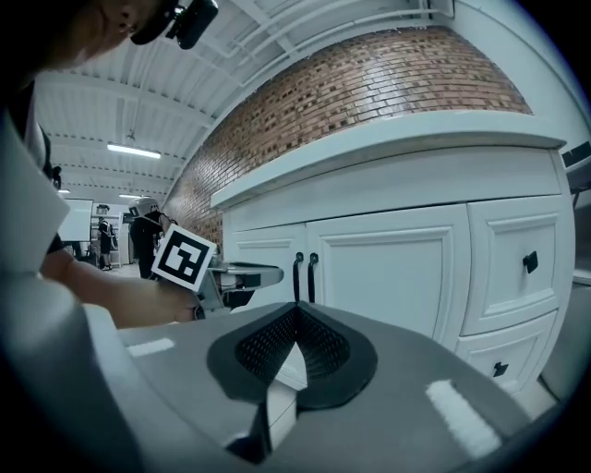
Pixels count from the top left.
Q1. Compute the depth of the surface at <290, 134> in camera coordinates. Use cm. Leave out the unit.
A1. 87.8

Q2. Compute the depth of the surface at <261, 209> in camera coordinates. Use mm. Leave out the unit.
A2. 356

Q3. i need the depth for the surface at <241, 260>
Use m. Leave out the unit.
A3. 0.409

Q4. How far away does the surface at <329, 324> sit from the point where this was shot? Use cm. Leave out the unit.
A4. 7.4

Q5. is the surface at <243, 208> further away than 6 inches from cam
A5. Yes.

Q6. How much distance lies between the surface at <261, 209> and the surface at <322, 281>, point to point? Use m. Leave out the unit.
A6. 0.233

